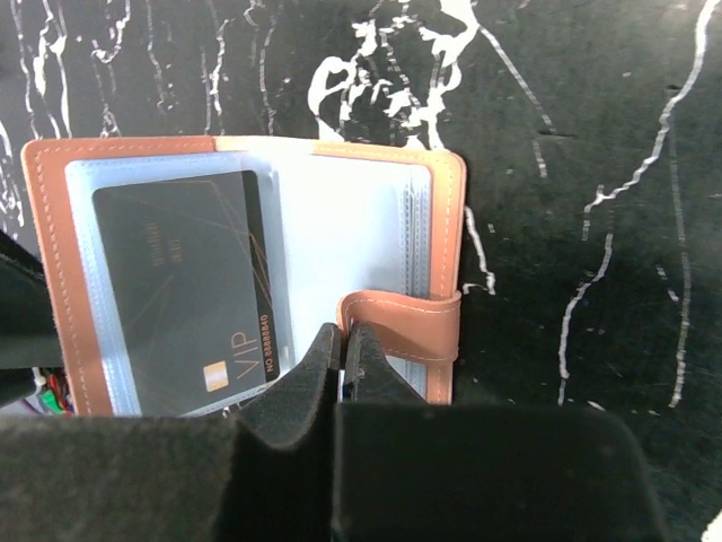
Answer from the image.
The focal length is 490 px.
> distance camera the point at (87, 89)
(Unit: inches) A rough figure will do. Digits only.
10
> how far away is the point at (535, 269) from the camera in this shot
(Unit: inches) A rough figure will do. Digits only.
5
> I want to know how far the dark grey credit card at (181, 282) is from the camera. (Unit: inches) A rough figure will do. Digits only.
6
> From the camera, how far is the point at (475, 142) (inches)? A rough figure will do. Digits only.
5
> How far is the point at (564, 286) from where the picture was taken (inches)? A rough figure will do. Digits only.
5
